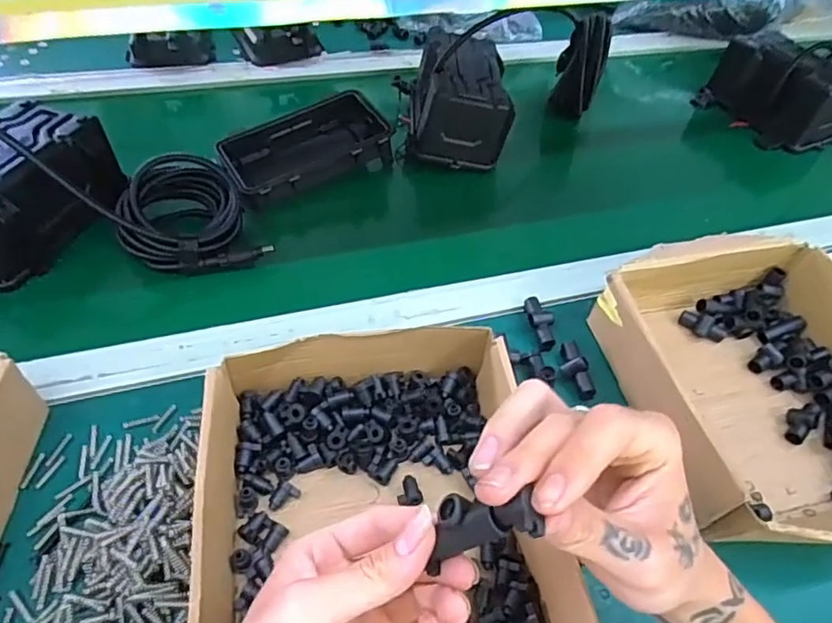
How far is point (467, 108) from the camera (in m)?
0.611
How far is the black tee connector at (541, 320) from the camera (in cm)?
49.1
